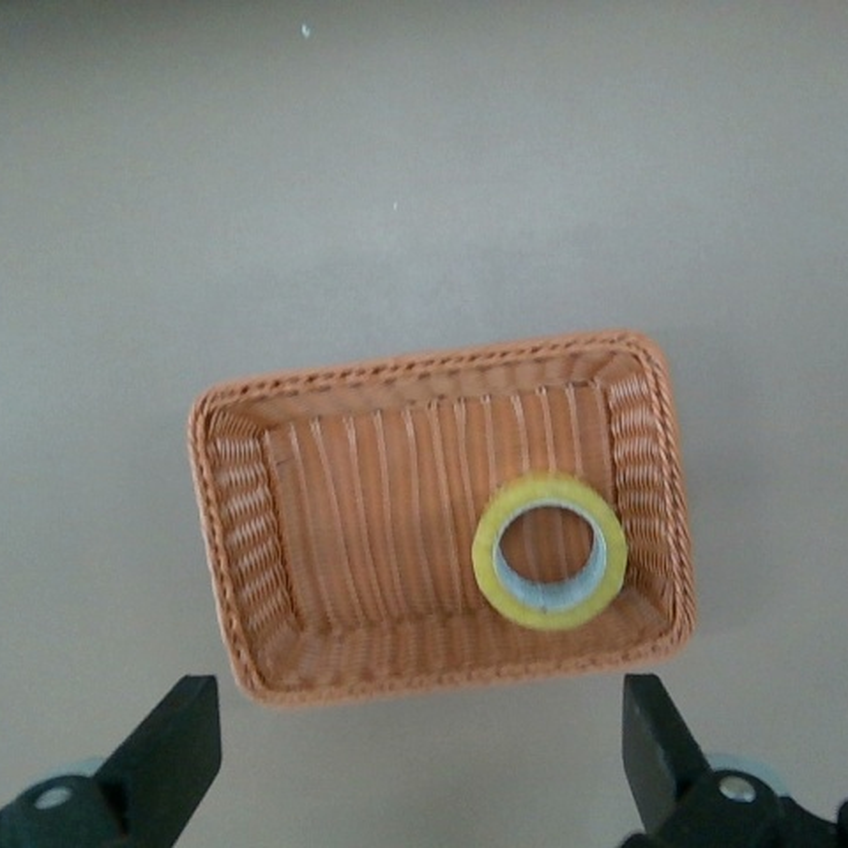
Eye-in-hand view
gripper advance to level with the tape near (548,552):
15 inches
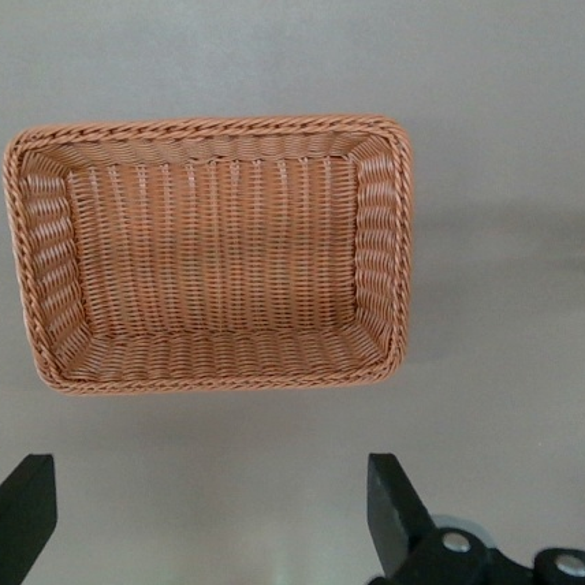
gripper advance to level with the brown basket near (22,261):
12 inches
